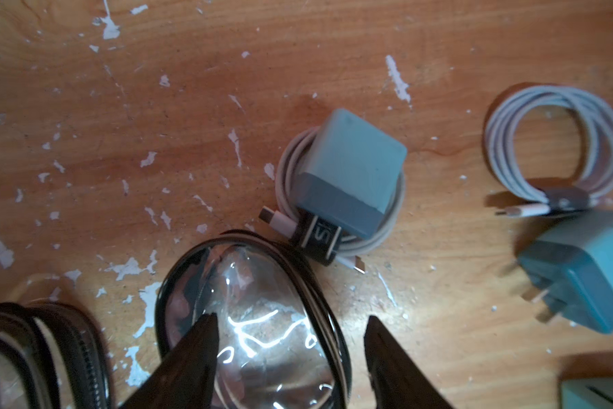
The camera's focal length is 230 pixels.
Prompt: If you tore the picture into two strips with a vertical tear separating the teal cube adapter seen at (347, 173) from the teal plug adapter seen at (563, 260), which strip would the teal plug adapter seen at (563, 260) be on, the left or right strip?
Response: Right

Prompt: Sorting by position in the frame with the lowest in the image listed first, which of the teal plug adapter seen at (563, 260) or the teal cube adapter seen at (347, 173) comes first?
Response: The teal plug adapter

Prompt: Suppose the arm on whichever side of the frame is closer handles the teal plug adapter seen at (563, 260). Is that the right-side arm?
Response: Yes

